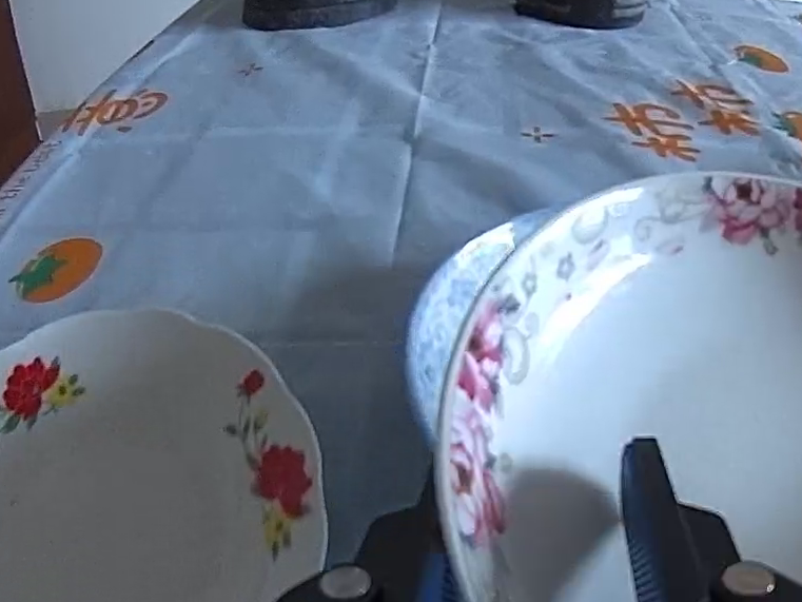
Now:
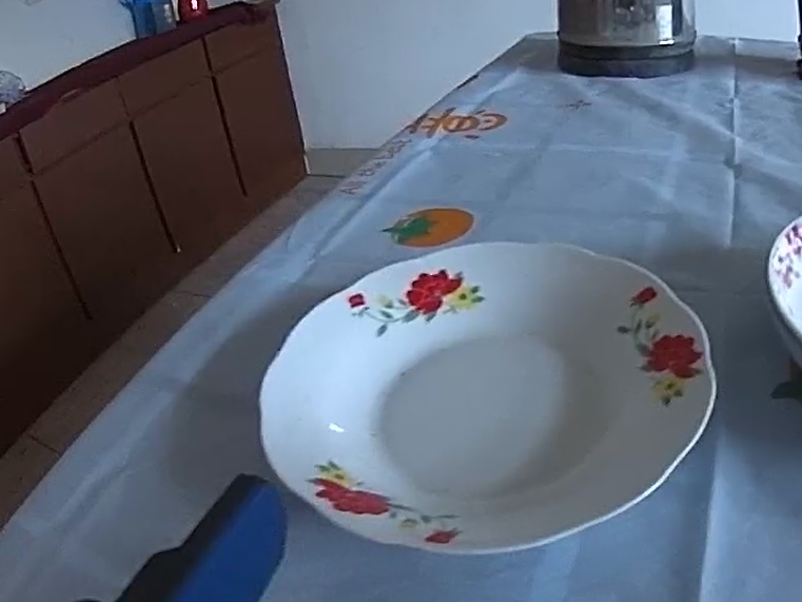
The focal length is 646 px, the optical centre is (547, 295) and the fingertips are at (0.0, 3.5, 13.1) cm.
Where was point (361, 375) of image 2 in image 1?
out of view
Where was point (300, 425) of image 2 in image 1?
out of view
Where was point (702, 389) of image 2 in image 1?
[312, 537]
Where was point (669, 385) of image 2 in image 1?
[278, 525]
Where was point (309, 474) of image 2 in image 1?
out of view
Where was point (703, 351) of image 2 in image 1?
[314, 476]
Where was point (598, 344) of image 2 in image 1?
[207, 446]
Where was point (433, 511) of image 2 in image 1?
out of view
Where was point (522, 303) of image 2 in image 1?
[123, 393]
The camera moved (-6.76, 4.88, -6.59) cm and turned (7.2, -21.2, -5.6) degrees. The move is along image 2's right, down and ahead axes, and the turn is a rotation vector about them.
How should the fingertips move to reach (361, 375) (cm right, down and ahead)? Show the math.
Match in image 1: out of view, so can't triangulate
Depth ≈ 27.4 cm
Right of the camera ≈ -8.2 cm
Down from the camera ≈ 3.5 cm
From the fingertips = (right, down, depth) - fingertips = (-8.2, 3.5, 27.4) - (0.0, 3.5, 13.1) = (-8.2, 0.0, 14.3) cm
Would the fingertips close on that exact spot? no
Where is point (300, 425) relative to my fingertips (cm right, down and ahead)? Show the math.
Match in image 1: out of view, so can't triangulate
Depth ≈ 23.3 cm
Right of the camera ≈ -9.5 cm
Down from the camera ≈ 5.0 cm
From the fingertips = (right, down, depth) - fingertips = (-9.5, 5.0, 23.3) - (0.0, 3.5, 13.1) = (-9.5, 1.5, 10.2) cm
Would the fingertips close on that exact spot? no
